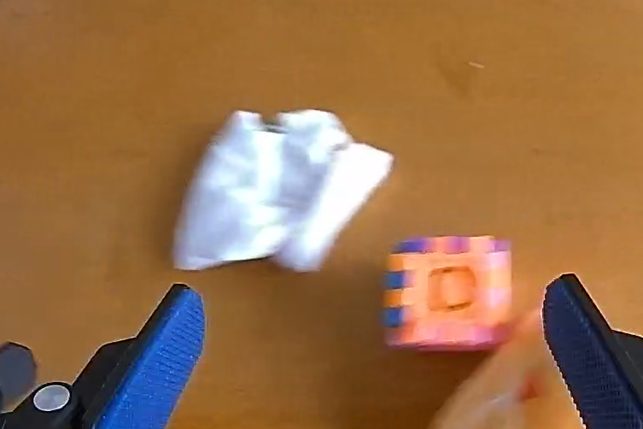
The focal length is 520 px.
Question: If you had to point to where the toy cube at (448,287) is, would you point right or left of centre?
Answer: right

Question: With a single light equally far from each, which of the white cloth at (277,187) or the toy cube at (448,287) would shade a bigger patch of the surface behind it?
Answer: the white cloth

